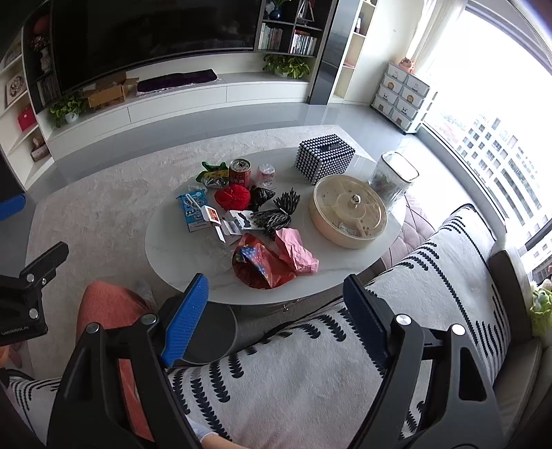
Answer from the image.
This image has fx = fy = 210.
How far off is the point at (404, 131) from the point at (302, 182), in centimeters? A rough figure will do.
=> Around 232 cm, point to point.
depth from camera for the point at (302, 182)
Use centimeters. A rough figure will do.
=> Its depth is about 70 cm.
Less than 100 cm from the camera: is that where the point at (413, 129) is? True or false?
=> false
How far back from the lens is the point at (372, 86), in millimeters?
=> I'd say 2143 mm.
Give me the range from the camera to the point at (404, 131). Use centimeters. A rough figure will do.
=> About 213 cm.
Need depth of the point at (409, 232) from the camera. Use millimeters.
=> 1063 mm or so.
